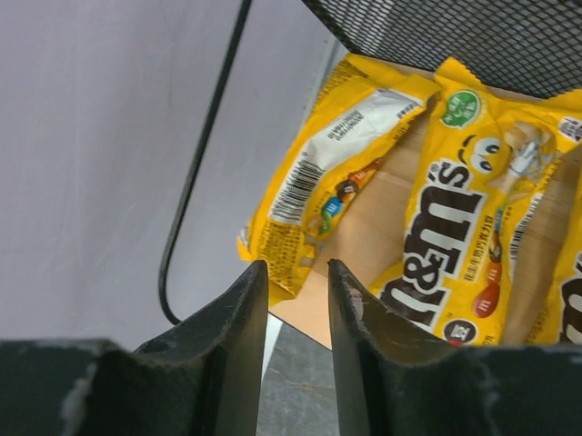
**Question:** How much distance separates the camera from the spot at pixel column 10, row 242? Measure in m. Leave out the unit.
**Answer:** 0.245

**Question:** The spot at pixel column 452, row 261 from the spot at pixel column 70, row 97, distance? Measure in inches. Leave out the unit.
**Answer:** 9.2

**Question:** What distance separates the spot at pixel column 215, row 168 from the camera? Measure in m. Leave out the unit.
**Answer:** 0.373

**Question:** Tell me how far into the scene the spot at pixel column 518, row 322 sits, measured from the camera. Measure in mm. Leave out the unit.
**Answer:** 161

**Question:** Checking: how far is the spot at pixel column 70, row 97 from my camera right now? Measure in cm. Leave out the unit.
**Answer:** 24.0

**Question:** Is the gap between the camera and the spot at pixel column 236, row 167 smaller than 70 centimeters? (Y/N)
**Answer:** Y.

